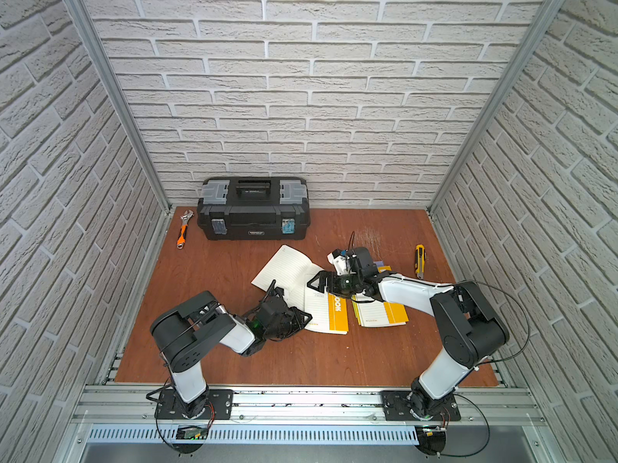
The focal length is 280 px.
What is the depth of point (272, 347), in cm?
85.4
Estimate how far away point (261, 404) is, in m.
0.77
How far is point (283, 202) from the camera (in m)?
1.00
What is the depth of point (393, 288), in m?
0.64
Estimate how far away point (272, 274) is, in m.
1.00
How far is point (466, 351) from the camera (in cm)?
47.0
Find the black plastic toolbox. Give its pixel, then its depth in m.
(229, 208), 0.980 m
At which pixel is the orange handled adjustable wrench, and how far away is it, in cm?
(182, 236), 110.9 cm
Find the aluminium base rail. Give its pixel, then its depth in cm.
(268, 425), 73.1 cm
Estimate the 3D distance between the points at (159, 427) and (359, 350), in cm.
58.2
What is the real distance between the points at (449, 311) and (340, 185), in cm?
78.0
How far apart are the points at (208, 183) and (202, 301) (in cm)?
62.7
